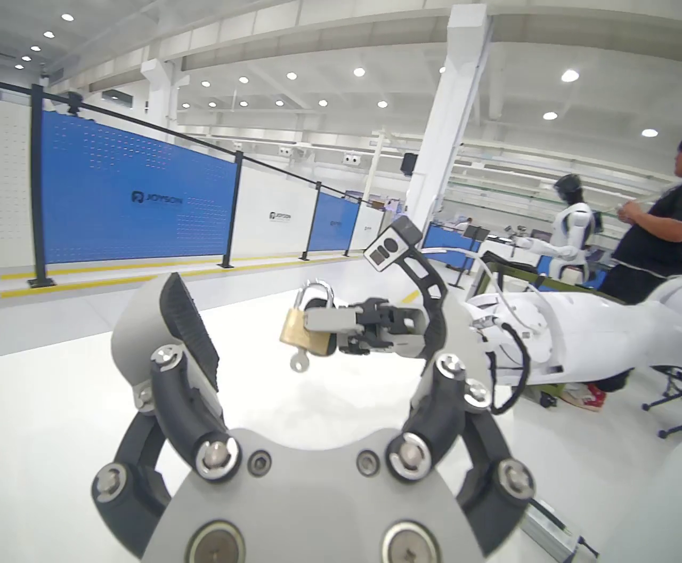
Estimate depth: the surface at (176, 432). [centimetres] 7.6 centimetres
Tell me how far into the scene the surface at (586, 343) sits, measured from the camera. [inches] 11.1 inches
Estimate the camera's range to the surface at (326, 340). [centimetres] 26.1 centimetres
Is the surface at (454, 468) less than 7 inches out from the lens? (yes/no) no
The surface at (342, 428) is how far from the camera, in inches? 14.3 inches
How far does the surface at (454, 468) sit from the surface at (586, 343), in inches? 9.2 inches
